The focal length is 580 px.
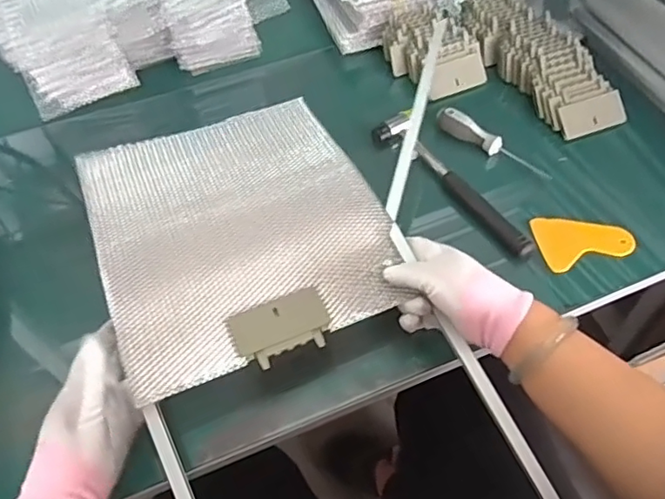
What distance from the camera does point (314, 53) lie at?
0.851 meters

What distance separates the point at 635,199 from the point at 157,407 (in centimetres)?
66.1

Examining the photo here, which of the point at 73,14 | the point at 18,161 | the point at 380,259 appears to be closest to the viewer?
the point at 380,259

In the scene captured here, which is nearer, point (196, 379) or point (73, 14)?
point (196, 379)

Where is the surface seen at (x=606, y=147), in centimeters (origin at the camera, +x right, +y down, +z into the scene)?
(38.0, -14.0, 79.6)

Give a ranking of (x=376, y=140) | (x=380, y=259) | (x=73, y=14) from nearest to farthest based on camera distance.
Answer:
(x=380, y=259) < (x=73, y=14) < (x=376, y=140)

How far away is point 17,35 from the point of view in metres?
0.625

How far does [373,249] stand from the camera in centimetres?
56.1

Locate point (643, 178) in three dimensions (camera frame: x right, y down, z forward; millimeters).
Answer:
(416, -95, 762)

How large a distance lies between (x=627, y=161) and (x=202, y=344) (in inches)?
24.04

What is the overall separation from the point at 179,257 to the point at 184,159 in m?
0.147

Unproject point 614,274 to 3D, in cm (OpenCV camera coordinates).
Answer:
(46.0, 4.2, 92.4)

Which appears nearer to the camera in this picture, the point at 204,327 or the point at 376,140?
the point at 204,327

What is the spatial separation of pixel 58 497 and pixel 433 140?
0.569 metres

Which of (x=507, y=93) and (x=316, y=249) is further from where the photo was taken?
(x=507, y=93)

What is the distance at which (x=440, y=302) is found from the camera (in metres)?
0.503

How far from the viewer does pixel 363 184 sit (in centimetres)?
60.6

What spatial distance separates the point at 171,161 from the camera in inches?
26.34

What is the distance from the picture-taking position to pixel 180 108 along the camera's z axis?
84.6 cm

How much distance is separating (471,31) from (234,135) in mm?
345

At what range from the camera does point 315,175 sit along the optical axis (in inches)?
24.86

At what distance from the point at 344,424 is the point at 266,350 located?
71.0 centimetres

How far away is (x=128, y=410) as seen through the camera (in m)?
0.498
